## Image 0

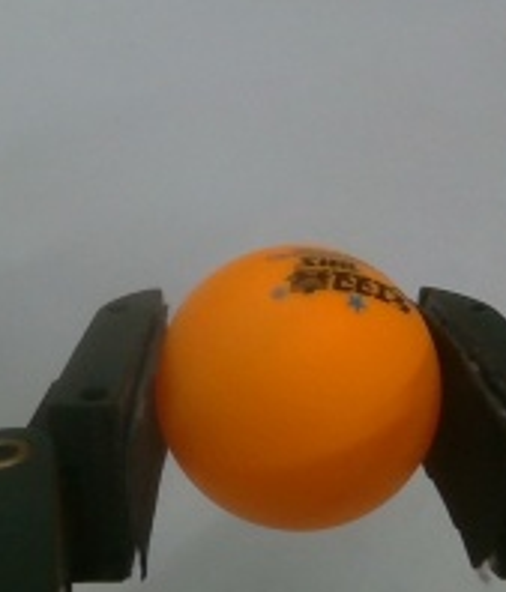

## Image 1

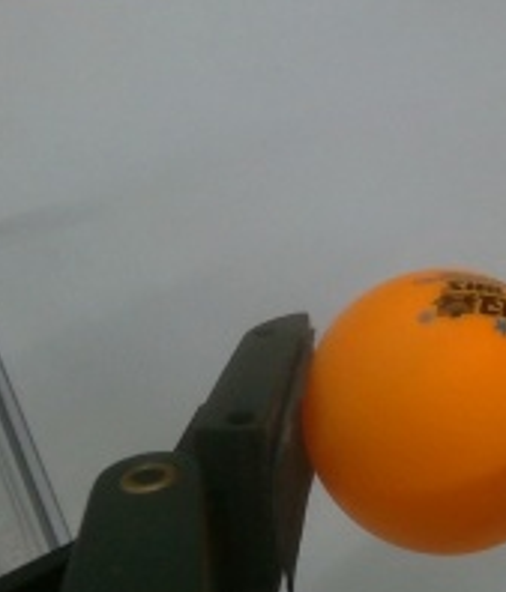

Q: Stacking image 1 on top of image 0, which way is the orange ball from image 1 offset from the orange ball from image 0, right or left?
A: right
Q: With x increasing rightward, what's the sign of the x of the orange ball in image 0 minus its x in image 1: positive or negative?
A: negative
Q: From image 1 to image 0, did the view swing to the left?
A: no
